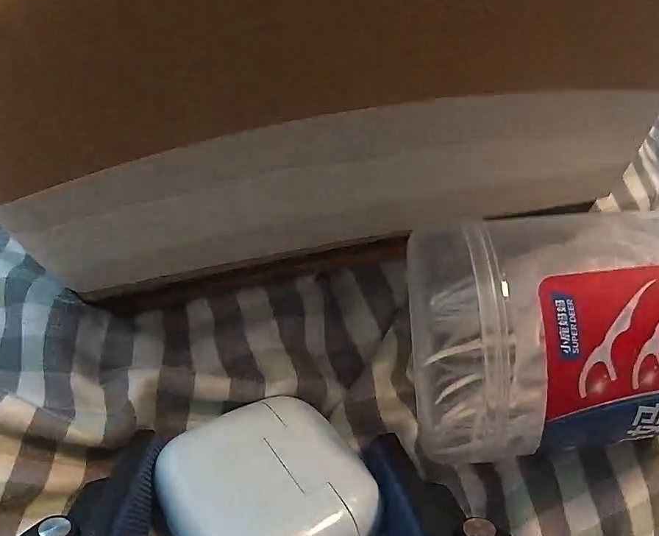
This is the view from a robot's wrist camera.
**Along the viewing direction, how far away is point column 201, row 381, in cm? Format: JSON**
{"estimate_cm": 10.6}

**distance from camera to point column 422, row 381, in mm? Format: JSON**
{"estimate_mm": 88}

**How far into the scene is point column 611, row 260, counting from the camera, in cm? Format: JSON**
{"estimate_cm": 8.3}

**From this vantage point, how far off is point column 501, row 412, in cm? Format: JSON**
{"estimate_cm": 8.4}

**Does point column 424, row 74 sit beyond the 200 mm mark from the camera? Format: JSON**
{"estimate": false}

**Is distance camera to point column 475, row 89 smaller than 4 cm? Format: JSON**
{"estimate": false}

